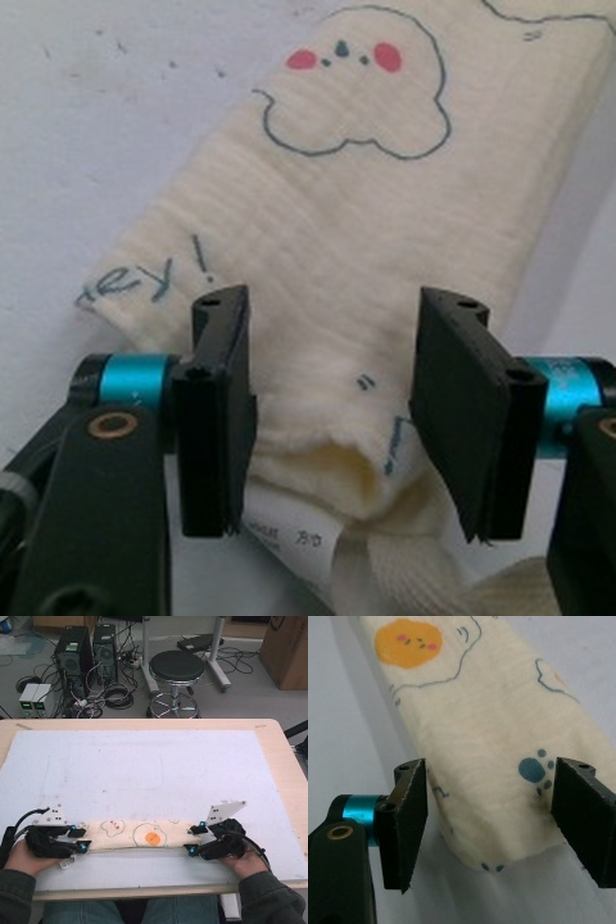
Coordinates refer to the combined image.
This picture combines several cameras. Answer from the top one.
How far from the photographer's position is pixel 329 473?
0.294 feet

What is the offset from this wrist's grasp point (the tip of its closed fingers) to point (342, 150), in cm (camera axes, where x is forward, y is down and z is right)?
(1.2, -4.3, 0.4)

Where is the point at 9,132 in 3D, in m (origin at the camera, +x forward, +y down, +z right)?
(0.139, -0.045, -0.077)

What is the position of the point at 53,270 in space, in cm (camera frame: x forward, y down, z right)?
(12.2, -0.8, -5.8)

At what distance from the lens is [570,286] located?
143 millimetres

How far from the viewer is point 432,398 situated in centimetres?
9.0

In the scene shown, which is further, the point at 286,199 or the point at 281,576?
the point at 286,199

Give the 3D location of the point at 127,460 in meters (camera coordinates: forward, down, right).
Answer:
(0.060, 0.017, -0.020)

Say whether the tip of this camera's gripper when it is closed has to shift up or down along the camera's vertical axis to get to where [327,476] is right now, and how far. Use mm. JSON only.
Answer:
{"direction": "down", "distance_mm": 19}

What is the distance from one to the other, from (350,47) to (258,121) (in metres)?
0.036

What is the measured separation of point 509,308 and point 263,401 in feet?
0.192

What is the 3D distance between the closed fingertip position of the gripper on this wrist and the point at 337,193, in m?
0.033

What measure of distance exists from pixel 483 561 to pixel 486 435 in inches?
1.26

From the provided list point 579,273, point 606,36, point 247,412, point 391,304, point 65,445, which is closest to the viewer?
point 65,445

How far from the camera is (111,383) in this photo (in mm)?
77

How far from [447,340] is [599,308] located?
0.248ft

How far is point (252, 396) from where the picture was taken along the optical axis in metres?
0.089

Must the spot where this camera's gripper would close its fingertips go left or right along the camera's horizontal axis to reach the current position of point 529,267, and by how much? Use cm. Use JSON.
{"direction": "right", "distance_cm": 5.2}

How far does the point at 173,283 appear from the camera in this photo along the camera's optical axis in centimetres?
9.9

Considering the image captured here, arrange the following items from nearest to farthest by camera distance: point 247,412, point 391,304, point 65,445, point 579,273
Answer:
point 65,445, point 247,412, point 391,304, point 579,273

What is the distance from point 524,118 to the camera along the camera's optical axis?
0.476 feet

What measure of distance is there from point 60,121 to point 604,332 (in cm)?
14.8

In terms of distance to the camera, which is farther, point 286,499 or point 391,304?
point 391,304

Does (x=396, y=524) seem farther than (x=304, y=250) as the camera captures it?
No

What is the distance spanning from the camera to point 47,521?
0.168ft

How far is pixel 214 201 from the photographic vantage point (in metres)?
0.109

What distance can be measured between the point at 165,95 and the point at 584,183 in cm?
12.1
